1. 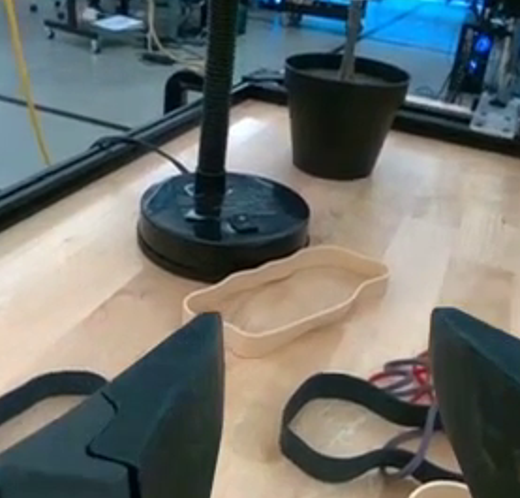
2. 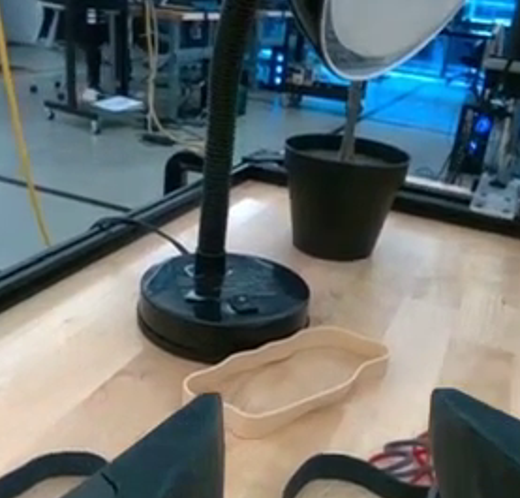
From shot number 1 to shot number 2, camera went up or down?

Up.

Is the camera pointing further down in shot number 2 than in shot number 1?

No.

